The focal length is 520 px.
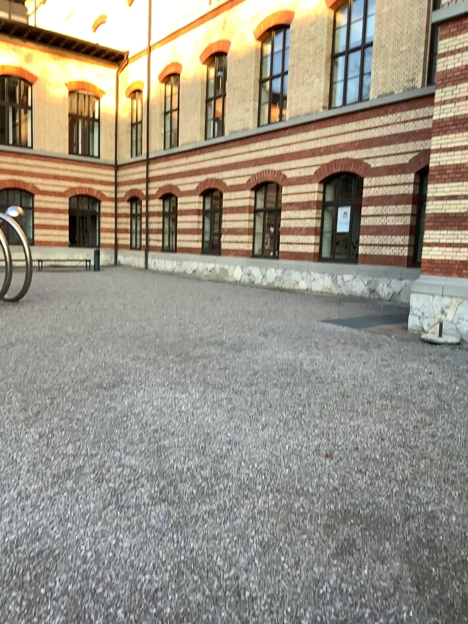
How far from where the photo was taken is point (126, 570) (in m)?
2.43

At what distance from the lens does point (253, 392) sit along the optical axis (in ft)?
16.1

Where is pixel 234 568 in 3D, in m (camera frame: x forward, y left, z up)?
(2.47, 0.00, -1.26)

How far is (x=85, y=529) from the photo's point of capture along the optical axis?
2.75m

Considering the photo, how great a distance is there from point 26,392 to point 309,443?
2.58 meters

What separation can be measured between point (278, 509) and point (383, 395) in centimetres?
219

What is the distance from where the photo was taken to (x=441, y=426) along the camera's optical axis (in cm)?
423

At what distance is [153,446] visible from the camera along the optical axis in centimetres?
385

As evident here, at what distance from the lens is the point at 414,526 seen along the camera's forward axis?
284cm

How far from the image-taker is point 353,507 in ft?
9.98

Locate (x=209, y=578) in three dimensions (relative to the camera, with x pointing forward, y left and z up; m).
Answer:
(2.40, 0.11, -1.27)

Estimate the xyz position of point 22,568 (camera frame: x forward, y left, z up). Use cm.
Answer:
(243, 99, -123)

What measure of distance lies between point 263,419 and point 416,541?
182 cm

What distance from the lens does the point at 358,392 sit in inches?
193

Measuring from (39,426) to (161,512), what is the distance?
158 centimetres

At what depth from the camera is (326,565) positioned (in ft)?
8.18

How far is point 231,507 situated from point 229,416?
55.0 inches
